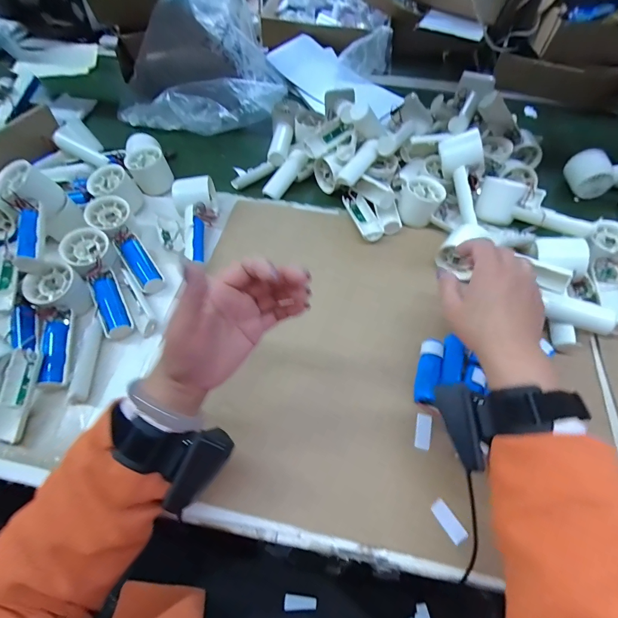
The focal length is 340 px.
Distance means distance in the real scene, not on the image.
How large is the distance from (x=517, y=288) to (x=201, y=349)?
270 mm

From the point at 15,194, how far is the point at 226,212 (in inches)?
10.14

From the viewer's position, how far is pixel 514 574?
0.773 ft

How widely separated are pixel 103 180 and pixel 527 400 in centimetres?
58.0

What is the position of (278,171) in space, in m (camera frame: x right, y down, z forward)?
(-0.050, -0.226, 0.558)

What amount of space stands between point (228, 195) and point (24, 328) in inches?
12.96

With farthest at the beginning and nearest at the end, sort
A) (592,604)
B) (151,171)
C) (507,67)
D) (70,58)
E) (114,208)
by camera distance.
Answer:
(70,58)
(507,67)
(151,171)
(114,208)
(592,604)

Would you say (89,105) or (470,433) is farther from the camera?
(89,105)

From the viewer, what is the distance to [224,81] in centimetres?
60.1

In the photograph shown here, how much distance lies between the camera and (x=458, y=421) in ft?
0.935

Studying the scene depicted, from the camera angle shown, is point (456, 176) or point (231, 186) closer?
point (456, 176)

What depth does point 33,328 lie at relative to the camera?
1.311 ft

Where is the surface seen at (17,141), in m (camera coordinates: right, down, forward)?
(-0.448, -0.256, 0.519)

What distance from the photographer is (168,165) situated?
542 mm

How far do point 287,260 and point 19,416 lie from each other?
36.3 centimetres

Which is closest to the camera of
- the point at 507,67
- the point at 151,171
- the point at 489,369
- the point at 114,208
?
the point at 489,369

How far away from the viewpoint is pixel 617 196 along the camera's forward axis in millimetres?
563

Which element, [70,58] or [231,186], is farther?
[70,58]

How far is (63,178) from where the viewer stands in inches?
20.38

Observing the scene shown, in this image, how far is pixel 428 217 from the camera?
19.52 inches

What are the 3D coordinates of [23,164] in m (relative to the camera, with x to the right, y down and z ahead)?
(-0.356, -0.180, 0.421)

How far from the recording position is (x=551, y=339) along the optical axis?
1.332 ft

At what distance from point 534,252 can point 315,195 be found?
1.087 feet
